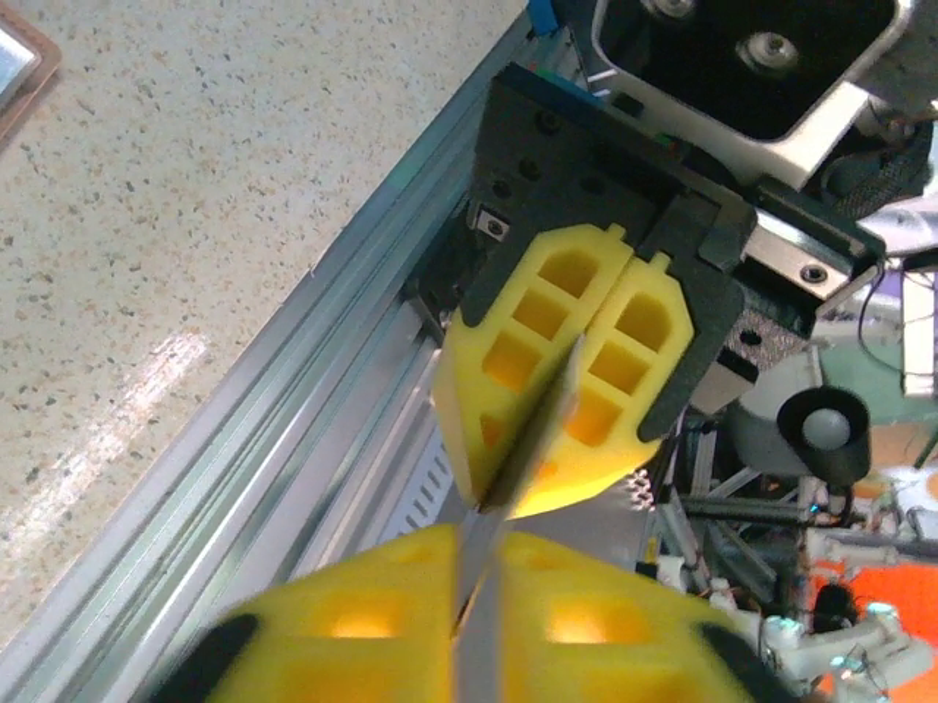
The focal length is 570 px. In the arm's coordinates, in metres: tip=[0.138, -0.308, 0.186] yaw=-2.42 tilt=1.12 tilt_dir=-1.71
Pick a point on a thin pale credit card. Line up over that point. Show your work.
Thin pale credit card: pixel (523, 441)
Where the gripper would land: (34, 495)
Error right in the picture ≈ 0.022 m
Error up in the picture ≈ 0.019 m
Picture right, in the arm's axes = (cos(yaw), sin(yaw)) = (cos(-2.42), sin(-2.42)) = (-0.751, -0.661)
Picture up, in the arm's axes = (-sin(yaw), cos(yaw)) = (0.661, -0.751)
Move = error right · picture right + error up · picture up = 0.022 · (-0.751, -0.661) + 0.019 · (0.661, -0.751) = (-0.004, -0.029) m
Goal = tip + move = (0.138, -0.308) + (-0.004, -0.029) = (0.134, -0.337) m
Distance to move = √((-0.004)² + (-0.029)²) = 0.029 m
Lined up before moving (within 0.02 m)? 0.029 ≥ 0.02, so no
